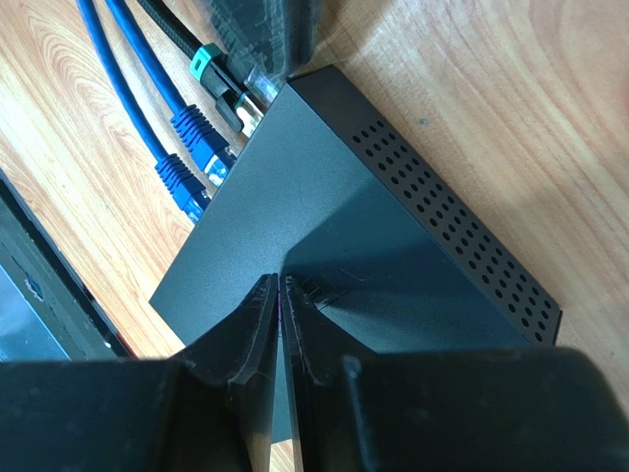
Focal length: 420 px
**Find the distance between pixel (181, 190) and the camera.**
Close to 174 millimeters.

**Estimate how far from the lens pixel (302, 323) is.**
98 millimeters or so.

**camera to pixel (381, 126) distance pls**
Looks like 126 millimeters.

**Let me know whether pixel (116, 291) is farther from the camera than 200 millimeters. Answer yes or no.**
Yes.

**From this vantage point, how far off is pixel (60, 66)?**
Close to 209 millimeters.

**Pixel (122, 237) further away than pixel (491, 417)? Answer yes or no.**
Yes.

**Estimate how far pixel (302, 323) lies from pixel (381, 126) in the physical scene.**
It's about 63 millimeters.

